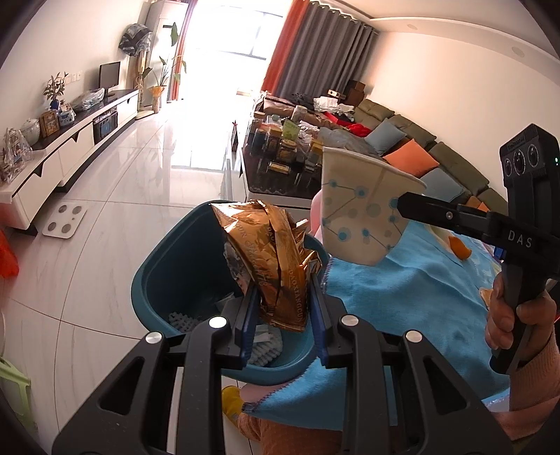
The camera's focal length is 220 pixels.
blue cloth pixel: (403, 315)
Euclidean distance the point at (347, 106) to the crumpled gold snack wrapper at pixel (270, 259): 122.7 inches
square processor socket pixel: Not in view
